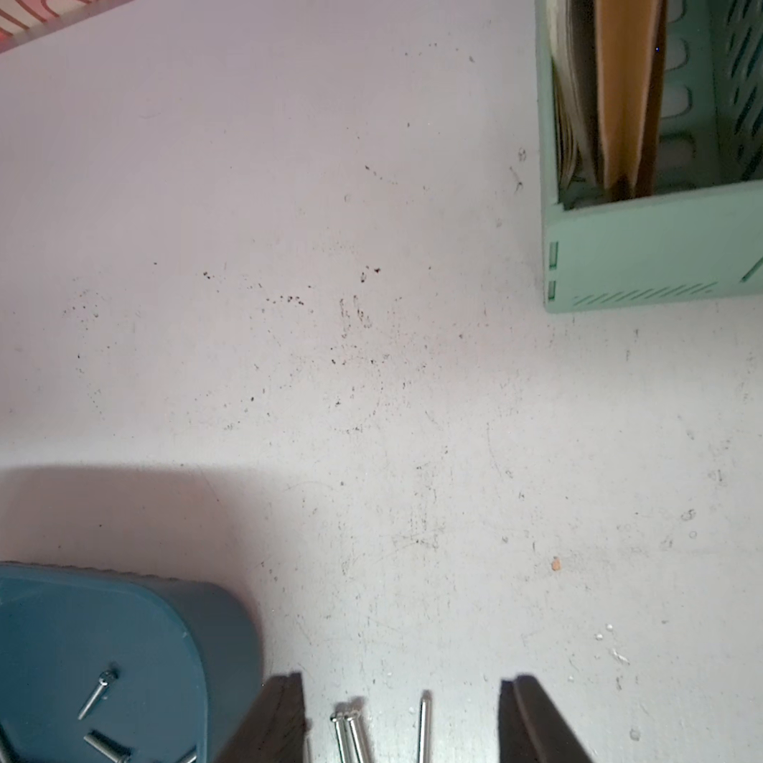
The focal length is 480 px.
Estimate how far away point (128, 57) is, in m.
0.351
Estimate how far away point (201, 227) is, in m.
0.317
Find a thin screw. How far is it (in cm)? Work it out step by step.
Location: (110, 674)
Edges: (79, 712), (114, 669)
Apparent size = √((114 − 79)² + (712 − 669)²) = 55 px
Physical size ≈ 3.5 cm
Distance from the camera = focal length × physical size / apparent size = 480 × 3.5 / 55 = 30.5 cm
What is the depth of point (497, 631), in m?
0.244
